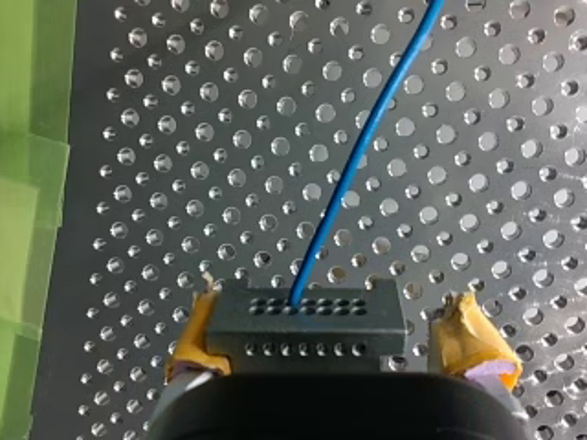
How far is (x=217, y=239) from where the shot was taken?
29.5 cm

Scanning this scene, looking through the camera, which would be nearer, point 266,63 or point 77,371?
point 266,63

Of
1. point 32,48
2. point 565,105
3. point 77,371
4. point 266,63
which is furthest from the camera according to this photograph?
point 77,371

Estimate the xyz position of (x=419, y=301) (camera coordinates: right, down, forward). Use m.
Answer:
(0.065, 0.042, 0.279)

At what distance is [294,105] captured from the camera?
277mm

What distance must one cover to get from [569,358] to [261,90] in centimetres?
20.5

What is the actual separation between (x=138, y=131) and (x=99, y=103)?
24 millimetres

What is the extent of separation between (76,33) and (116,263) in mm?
120

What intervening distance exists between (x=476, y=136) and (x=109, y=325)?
221 mm

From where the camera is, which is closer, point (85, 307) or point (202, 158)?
point (202, 158)

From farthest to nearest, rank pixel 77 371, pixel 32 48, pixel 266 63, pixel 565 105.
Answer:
pixel 77 371
pixel 32 48
pixel 266 63
pixel 565 105

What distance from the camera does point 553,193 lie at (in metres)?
0.258

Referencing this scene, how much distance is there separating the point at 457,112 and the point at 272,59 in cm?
9.4

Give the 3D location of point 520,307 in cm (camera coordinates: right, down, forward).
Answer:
(11.3, 4.4, 27.0)

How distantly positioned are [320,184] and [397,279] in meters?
0.063

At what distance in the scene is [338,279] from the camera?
286 millimetres

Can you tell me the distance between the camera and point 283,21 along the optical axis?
272mm

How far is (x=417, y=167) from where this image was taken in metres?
0.269

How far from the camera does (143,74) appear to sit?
0.289 meters

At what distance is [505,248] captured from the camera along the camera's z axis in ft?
0.875

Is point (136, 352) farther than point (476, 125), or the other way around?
point (136, 352)

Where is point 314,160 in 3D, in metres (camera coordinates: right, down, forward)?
(0.011, -0.030, 0.279)

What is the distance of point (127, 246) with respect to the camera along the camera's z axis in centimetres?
30.6
